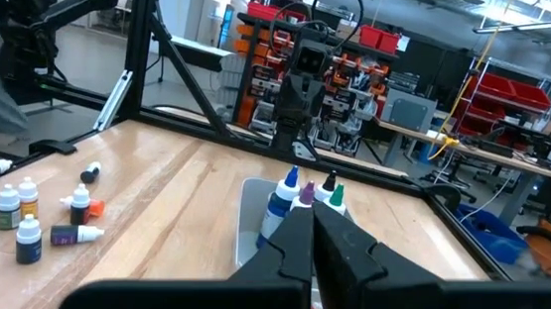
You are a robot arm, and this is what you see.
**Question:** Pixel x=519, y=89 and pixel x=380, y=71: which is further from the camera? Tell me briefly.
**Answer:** Of pixel x=519, y=89 and pixel x=380, y=71, the one sitting further away is pixel x=519, y=89.

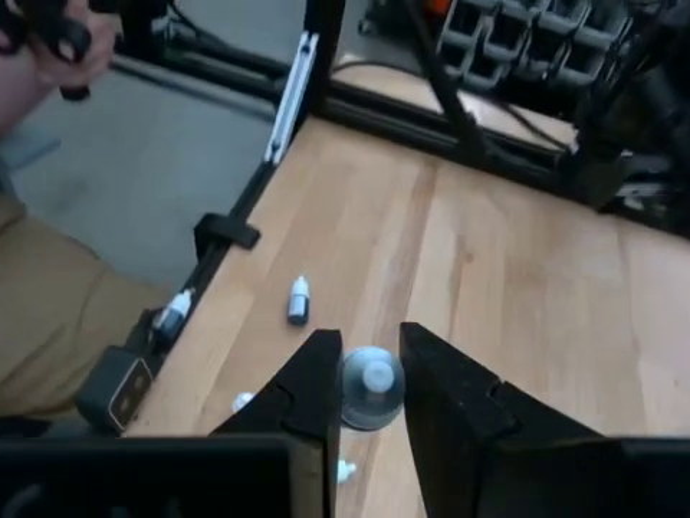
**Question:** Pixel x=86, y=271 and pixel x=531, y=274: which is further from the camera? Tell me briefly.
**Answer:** Of pixel x=86, y=271 and pixel x=531, y=274, the one sitting further away is pixel x=86, y=271.

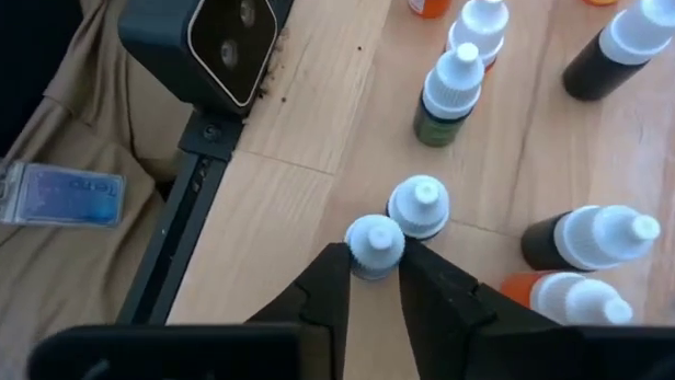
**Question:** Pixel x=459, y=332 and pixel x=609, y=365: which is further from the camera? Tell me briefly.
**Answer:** Of pixel x=459, y=332 and pixel x=609, y=365, the one sitting further away is pixel x=459, y=332.

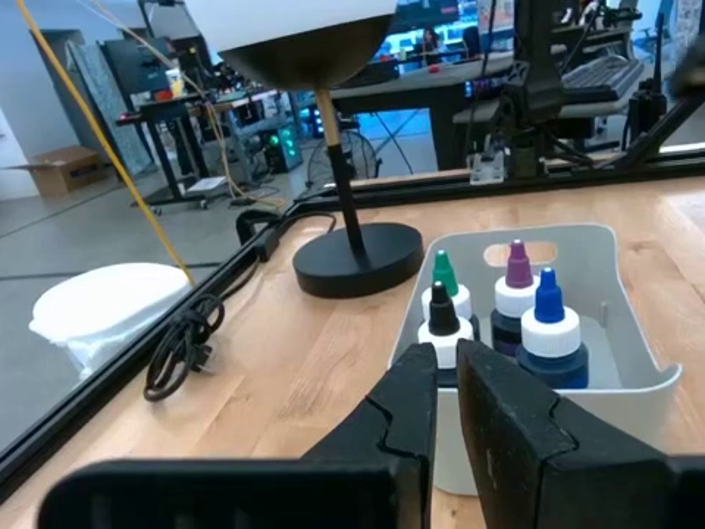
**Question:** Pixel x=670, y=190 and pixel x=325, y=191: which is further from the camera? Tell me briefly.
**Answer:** Of pixel x=670, y=190 and pixel x=325, y=191, the one sitting further away is pixel x=325, y=191.

